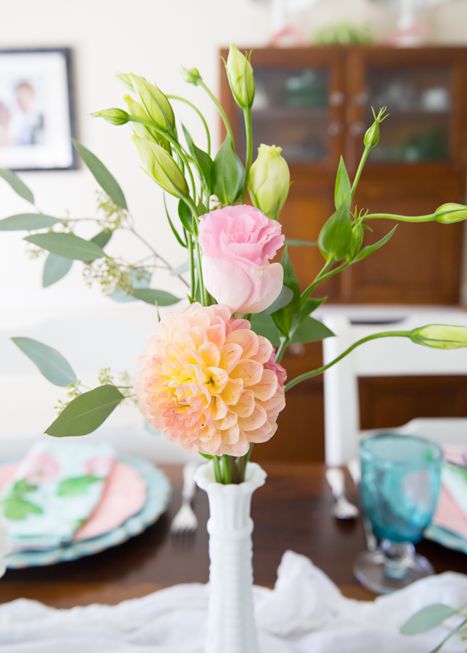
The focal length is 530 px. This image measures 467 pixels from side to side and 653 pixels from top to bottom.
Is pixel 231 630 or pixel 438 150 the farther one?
pixel 438 150

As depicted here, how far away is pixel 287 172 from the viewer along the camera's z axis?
350mm

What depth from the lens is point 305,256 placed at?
2289mm

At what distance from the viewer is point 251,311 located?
1.03ft

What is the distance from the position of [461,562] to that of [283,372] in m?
0.47

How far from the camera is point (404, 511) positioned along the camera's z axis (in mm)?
583

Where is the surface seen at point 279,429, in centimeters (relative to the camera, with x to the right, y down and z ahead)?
(18, 41, 207)

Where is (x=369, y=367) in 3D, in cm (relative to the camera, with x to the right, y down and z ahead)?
(29, 9, 112)

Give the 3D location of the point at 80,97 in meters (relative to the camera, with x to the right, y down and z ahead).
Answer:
(-0.74, -1.10, 2.54)

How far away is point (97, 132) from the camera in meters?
2.56

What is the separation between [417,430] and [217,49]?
2.13 metres

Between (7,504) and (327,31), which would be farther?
(327,31)

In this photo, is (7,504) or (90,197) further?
(90,197)

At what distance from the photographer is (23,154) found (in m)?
2.57

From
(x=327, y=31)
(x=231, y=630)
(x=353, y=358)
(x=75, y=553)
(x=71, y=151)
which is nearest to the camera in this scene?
(x=231, y=630)

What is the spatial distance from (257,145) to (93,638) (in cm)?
193

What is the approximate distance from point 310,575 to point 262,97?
82.9 inches

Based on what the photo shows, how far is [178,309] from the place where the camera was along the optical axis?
1676mm

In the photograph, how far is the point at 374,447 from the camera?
669 mm

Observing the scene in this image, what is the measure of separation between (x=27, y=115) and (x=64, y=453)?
222 centimetres

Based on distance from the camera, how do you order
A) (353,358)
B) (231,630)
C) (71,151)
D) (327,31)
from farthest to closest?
(71,151), (327,31), (353,358), (231,630)

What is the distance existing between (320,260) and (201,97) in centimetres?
92

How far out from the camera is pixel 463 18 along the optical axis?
2.47 m
